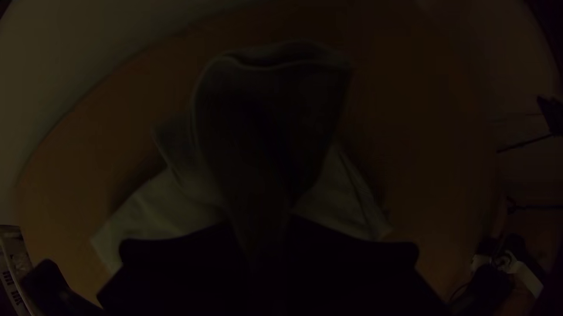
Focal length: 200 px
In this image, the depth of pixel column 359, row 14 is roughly 28.4 cm.
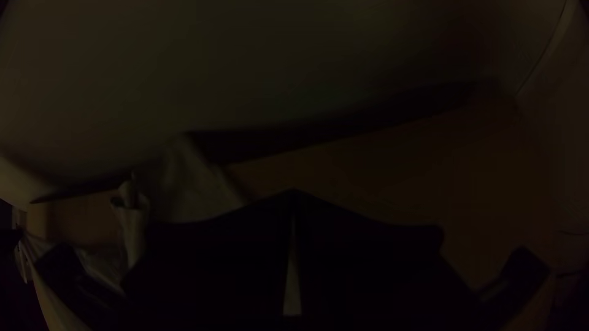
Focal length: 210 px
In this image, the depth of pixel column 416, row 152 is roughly 14.9 cm.
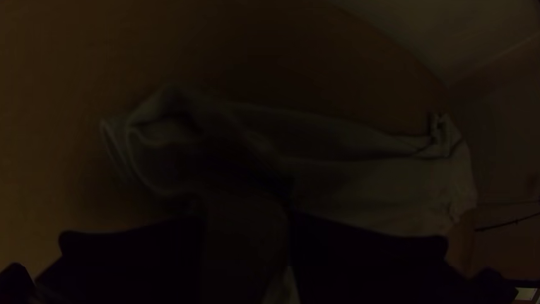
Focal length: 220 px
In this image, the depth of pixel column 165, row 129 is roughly 10.4 cm.
